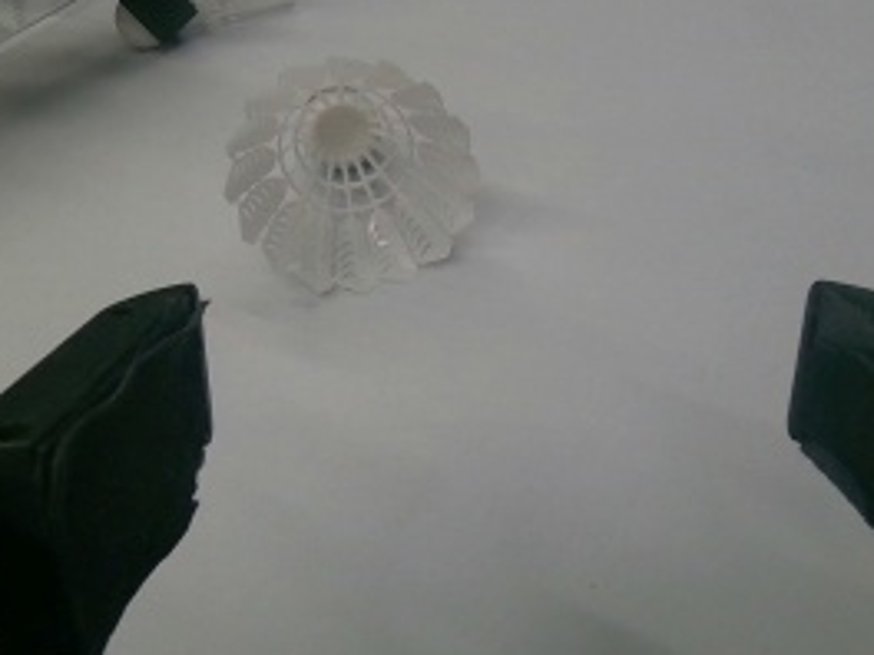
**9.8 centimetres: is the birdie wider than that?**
Nope

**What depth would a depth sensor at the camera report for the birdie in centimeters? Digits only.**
19.3

